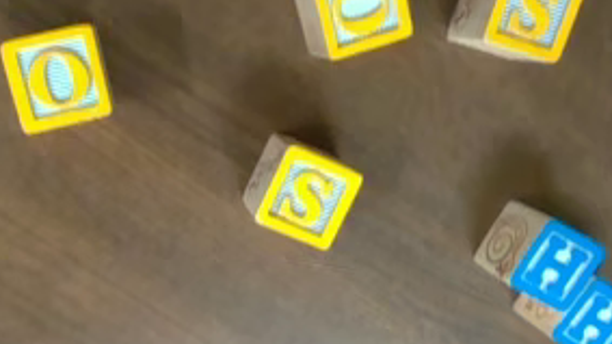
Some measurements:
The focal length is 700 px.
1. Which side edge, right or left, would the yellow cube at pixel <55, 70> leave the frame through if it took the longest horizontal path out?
right
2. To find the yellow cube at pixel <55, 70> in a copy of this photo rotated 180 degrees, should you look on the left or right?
right
